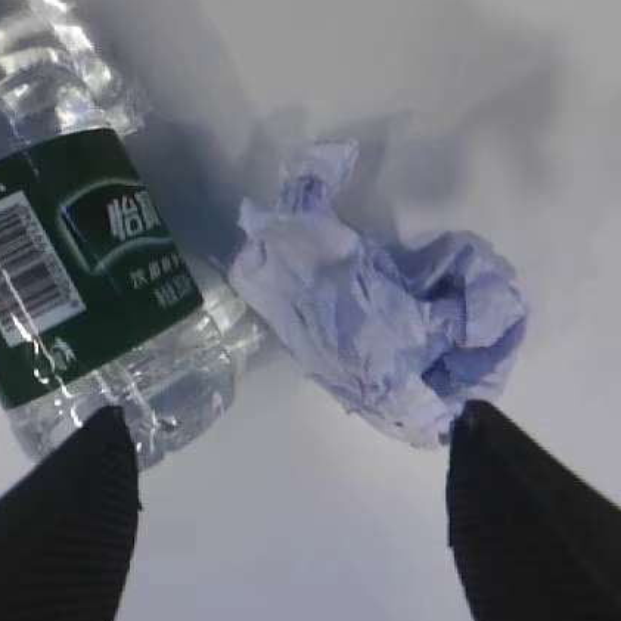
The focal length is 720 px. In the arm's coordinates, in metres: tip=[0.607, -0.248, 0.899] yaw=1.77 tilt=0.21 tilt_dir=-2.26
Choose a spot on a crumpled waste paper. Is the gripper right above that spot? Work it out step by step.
Crumpled waste paper: at (387, 316)
Where the gripper would land: (307, 338)
Gap right in the image ≈ 0.017 m
Gap up in the image ≈ 0.005 m
Image right, in the arm's axes = (cos(yaw), sin(yaw)) = (cos(1.77), sin(1.77)) = (-0.198, 0.980)
Image up, in the arm's axes = (-sin(yaw), cos(yaw)) = (-0.980, -0.198)
Move = gap right × image right + gap up × image up = 0.017 × (-0.198, 0.980) + 0.005 × (-0.980, -0.198) = (-0.008, 0.016) m
Target = tip + move = (0.607, -0.248) + (-0.008, 0.016) = (0.599, -0.232) m
Length of the move = √((-0.008)² + 0.016²) = 0.018 m
Lined up (within 0.02 m)? 0.018 < 0.02, so yes
